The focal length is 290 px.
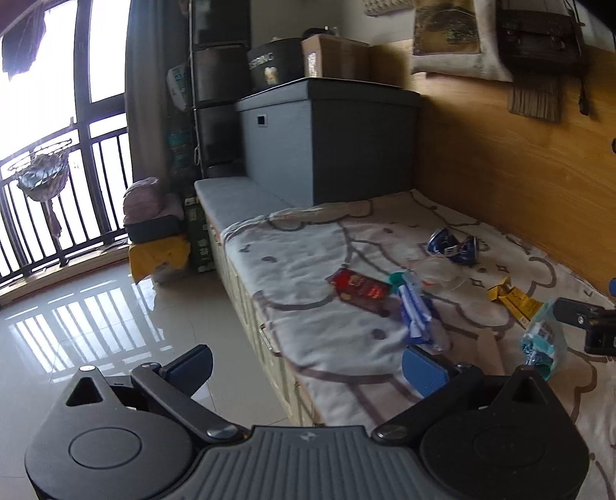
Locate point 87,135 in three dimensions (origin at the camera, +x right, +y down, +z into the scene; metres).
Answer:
(-1.487, -0.986, 1.325)

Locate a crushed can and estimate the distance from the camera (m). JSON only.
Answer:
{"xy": [452, 246], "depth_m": 0.538}

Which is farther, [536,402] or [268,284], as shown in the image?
[268,284]

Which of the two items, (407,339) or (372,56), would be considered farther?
(372,56)

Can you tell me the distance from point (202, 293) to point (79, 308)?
854mm

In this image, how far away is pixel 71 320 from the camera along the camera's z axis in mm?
1231

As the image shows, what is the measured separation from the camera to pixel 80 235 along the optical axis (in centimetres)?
162.8

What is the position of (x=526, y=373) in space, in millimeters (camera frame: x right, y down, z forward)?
(76, 32, 75)

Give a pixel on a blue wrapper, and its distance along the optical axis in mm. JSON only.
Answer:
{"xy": [413, 311], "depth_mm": 338}

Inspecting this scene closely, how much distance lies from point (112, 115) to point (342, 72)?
5.161 feet

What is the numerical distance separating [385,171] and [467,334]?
0.563 meters

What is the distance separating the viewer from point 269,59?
2.724 feet

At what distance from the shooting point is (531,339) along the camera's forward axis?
0.267 meters

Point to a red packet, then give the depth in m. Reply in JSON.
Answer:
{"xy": [360, 286], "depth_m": 0.421}

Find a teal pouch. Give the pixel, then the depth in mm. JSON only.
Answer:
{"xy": [543, 340], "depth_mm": 254}

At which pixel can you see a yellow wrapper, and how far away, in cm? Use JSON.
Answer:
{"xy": [512, 297], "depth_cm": 37.2}

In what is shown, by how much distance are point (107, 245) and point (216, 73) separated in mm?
1477

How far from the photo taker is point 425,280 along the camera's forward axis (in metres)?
0.462

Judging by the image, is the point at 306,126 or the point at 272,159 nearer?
the point at 306,126

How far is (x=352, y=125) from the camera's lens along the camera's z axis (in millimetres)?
647

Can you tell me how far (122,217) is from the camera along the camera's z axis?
1.748 meters

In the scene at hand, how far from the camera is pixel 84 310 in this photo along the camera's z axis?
1313 mm
